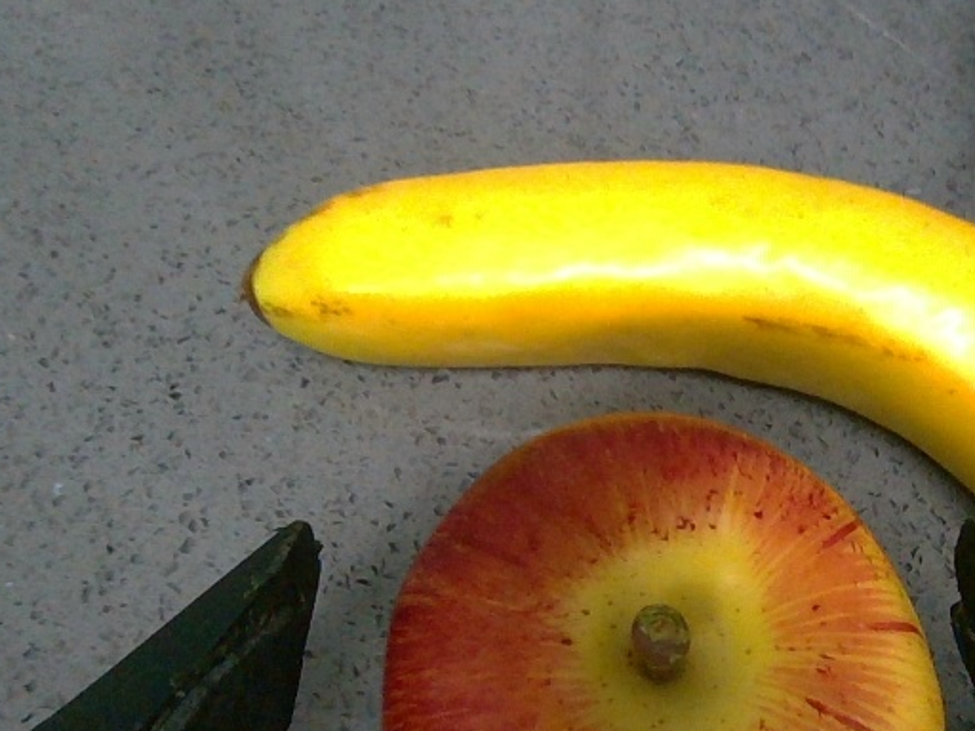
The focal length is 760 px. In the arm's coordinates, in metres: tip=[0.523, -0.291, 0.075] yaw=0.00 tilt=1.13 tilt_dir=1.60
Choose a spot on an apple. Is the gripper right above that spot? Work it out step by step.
Apple: pixel (661, 640)
Going straight down, the gripper lands at: (620, 534)
Error right in the picture ≈ 0.003 m
Error up in the picture ≈ -0.017 m
Picture right, in the arm's axes = (cos(yaw), sin(yaw)) = (cos(0.00), sin(0.00)) = (1.000, 0.000)
Picture up, in the arm's axes = (-sin(yaw), cos(yaw)) = (0.000, 1.000)
Move = error right × picture right + error up × picture up = 0.003 × (1.000, 0.000) + (-0.017) × (0.000, 1.000) = (0.003, -0.017) m
New position = tip + move = (0.523, -0.291) + (0.003, -0.017) = (0.526, -0.308) m
Length of the move = √(0.003² + (-0.017)²) = 0.017 m
Lined up (within 0.02 m)? 0.017 < 0.02, so yes
